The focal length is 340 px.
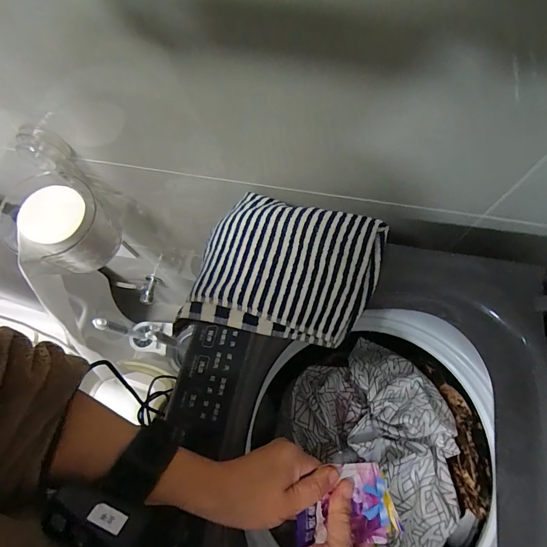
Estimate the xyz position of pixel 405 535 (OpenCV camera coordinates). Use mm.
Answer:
(166, 329, 418)

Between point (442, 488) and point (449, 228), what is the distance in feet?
1.21

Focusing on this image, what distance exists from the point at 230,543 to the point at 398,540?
0.21 metres

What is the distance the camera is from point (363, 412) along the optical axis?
1.630 ft

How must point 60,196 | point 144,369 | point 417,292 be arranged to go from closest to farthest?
1. point 417,292
2. point 60,196
3. point 144,369

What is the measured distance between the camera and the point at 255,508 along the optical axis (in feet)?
0.90

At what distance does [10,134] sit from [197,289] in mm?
324

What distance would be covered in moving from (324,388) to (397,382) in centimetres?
11.3

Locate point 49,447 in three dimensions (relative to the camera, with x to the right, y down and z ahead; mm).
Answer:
(-163, 126, 252)

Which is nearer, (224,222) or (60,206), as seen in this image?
(224,222)

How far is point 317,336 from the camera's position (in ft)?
1.24

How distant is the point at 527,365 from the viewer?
0.36m

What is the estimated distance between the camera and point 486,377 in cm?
41.8

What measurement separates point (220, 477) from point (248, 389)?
0.10m

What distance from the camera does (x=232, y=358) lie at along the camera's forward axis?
36.1 centimetres

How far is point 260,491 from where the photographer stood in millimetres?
273

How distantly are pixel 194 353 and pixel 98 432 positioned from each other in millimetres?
117

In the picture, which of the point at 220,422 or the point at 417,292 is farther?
the point at 417,292

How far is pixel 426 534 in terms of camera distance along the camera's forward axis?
0.43m

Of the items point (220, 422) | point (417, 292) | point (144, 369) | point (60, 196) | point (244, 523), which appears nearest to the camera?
point (244, 523)

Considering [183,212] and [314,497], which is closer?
[314,497]

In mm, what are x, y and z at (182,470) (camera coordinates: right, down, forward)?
(-73, 159, 275)

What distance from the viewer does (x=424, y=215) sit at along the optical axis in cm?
43.8
